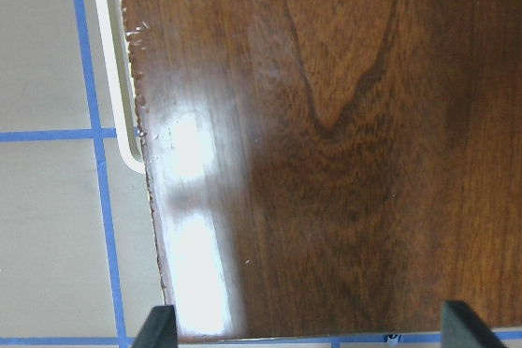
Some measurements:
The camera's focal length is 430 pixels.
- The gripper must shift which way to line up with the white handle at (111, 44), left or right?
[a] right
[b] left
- [b] left
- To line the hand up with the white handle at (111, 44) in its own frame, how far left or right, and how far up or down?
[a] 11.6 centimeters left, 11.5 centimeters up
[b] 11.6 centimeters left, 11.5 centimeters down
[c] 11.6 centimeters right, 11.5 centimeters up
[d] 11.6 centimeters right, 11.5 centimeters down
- [a] 11.6 centimeters left, 11.5 centimeters up
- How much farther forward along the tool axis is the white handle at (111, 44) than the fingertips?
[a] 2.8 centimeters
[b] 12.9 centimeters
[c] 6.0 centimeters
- [b] 12.9 centimeters
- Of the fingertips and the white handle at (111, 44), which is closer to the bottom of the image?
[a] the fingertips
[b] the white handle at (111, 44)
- [a] the fingertips
